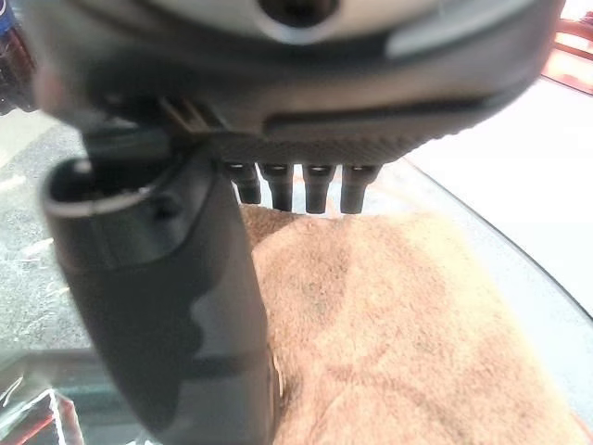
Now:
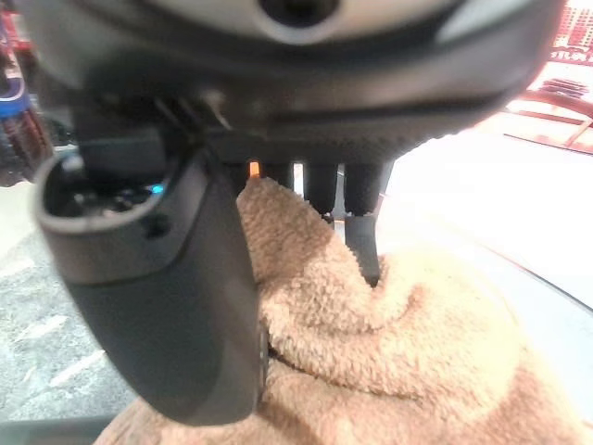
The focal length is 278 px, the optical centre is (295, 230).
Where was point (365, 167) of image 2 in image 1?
on the gripper
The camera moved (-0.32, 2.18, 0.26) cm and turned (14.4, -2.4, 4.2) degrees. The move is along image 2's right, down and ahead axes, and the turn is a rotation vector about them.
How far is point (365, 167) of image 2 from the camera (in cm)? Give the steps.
In image 1: it moves with the camera, so can't triangulate
Estimated depth ≈ 9.7 cm
